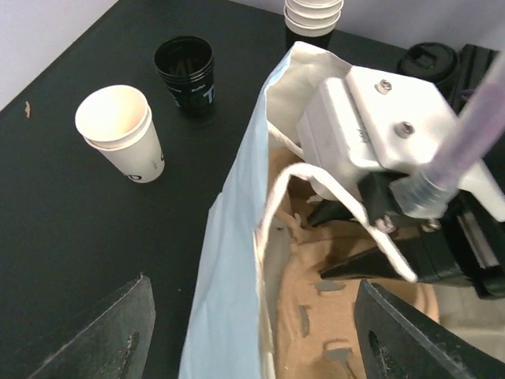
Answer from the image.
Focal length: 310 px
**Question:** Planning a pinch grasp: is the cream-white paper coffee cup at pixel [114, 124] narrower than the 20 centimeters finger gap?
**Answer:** Yes

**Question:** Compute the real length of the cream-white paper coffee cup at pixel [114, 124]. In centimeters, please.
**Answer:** 12.8 centimeters

